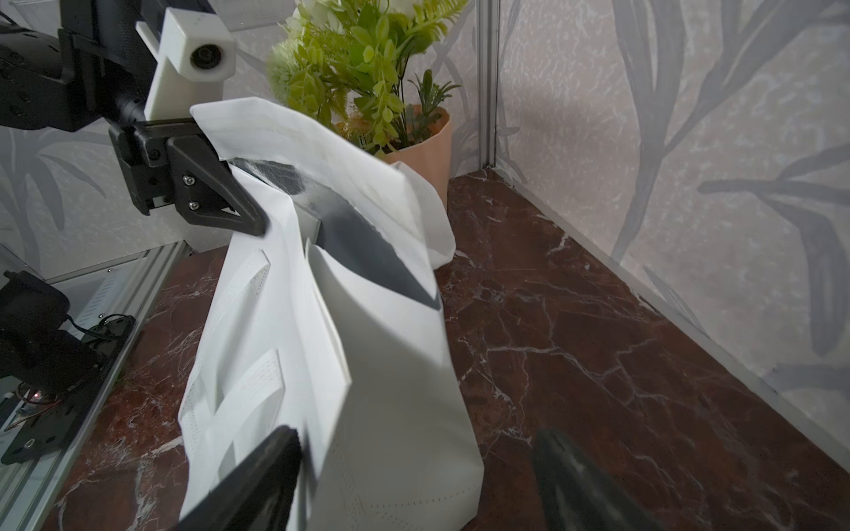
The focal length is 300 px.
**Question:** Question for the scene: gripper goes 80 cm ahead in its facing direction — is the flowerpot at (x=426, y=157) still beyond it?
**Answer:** no

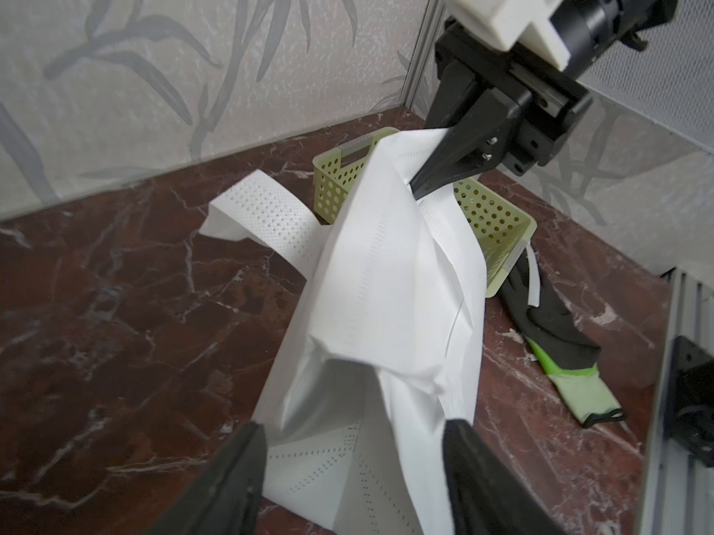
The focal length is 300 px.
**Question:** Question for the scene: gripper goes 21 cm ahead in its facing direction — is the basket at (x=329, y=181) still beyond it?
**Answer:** yes

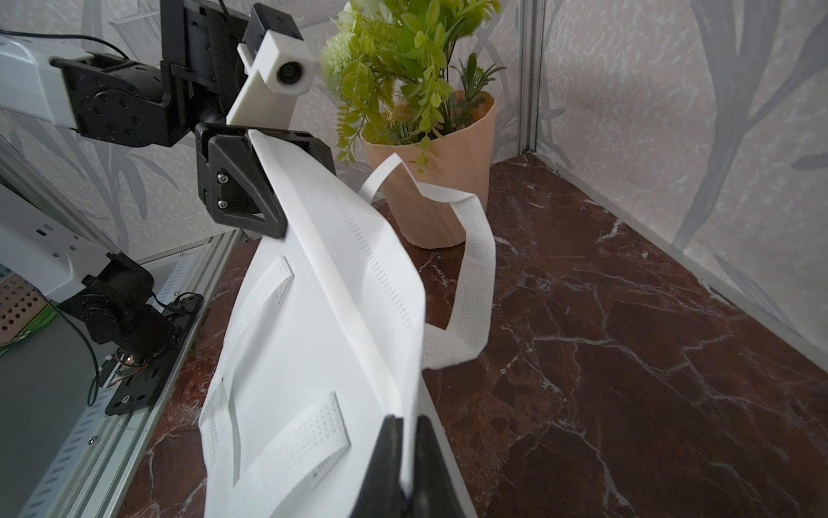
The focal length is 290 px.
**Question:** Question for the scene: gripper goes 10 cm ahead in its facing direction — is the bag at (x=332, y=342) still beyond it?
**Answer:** no

